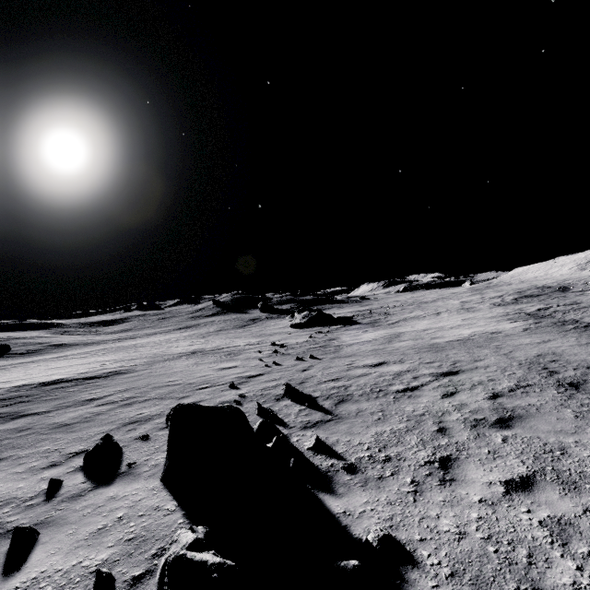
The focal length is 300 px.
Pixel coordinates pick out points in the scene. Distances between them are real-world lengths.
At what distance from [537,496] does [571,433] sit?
8.17 feet

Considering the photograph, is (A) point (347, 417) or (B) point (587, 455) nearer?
(B) point (587, 455)

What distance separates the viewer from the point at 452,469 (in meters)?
4.96

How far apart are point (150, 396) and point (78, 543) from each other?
8.17 meters

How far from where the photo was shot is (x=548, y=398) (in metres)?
7.40

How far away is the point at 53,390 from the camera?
49.5ft

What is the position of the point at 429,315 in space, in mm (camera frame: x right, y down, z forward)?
(14081, 2177, 30969)

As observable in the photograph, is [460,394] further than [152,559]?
Yes

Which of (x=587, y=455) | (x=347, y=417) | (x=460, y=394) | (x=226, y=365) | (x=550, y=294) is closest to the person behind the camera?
(x=587, y=455)

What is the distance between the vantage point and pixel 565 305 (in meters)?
24.1

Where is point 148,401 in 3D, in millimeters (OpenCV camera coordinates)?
(-5557, 4049, 11219)

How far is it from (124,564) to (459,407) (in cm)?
742

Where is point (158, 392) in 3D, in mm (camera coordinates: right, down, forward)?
(-5775, 4103, 12445)

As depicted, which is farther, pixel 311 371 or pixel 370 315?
pixel 370 315

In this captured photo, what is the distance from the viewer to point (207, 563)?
2963mm

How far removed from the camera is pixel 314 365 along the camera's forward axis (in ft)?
46.7

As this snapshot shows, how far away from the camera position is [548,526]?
3598mm

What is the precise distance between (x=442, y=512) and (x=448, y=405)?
4206 mm

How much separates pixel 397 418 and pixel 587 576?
4.32 meters

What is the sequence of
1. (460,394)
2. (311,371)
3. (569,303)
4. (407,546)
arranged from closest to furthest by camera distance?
(407,546) → (460,394) → (311,371) → (569,303)

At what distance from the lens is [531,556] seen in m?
3.24

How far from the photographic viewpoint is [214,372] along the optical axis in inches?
595

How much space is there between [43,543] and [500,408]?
9096 mm
